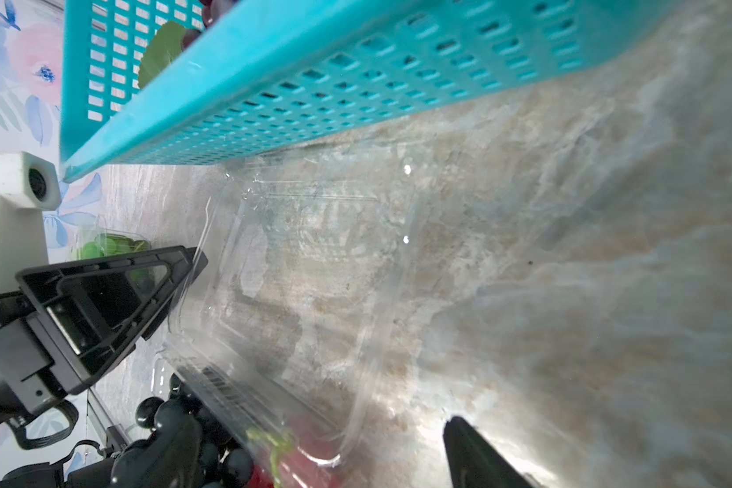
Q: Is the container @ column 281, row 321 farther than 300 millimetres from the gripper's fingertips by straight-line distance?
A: No
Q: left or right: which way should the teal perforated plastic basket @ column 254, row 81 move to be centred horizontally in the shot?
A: Right
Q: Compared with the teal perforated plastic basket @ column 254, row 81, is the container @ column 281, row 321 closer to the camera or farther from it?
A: Farther
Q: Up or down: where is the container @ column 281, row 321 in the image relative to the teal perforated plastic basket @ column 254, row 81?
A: Down
